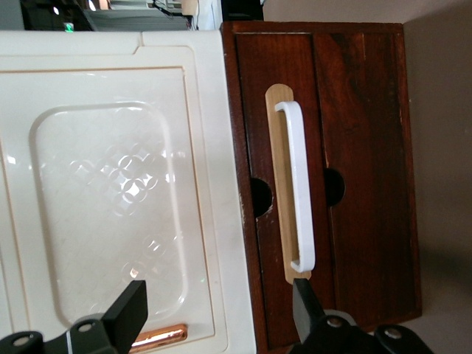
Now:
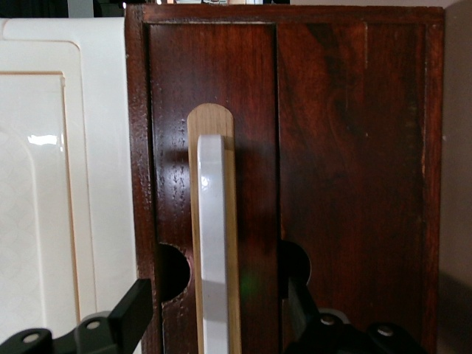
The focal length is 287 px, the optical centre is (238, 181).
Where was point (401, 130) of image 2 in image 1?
[387, 96]
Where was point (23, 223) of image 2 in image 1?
[159, 172]
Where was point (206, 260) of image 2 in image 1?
[296, 175]
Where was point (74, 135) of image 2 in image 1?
[192, 108]
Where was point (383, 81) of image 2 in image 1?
[375, 67]
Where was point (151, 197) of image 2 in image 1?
[246, 147]
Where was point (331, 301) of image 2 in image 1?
[358, 205]
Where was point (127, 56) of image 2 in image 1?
[225, 54]
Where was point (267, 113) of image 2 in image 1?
[312, 89]
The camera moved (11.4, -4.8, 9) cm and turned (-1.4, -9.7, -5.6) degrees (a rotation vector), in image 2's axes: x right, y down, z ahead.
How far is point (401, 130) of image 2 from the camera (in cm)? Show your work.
Same point in image 1: (387, 96)
Lens distortion: small
With the camera's turn undone = (387, 96) rotated by (1.4, 9.7, 5.6) degrees = (466, 97)
Shift in x = 466 - 401 = 65 px
Pixels from centre = 466 - 238 = 228 px
Depth = (focal length × move right - pixels from centre × move ahead) / shift = (287 × 11.4 - 228 × 9) / 65 = (3271.8 - 2052) / 65 = 1219.8 / 65 = 18.8 cm
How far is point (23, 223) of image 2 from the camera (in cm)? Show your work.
Same point in image 1: (159, 172)
Lens distortion: small
With the camera's turn undone = (159, 172) rotated by (1.4, 9.7, 5.6) degrees = (211, 160)
Shift in x = 211 - 23 = 188 px
Pixels from centre = 211 - 238 = -27 px
Depth = (focal length × move right - pixels from centre × move ahead) / shift = (287 × 11.4 - (-27) × 9) / 188 = (3271.8 - (-243)) / 188 = 3514.8 / 188 = 18.7 cm
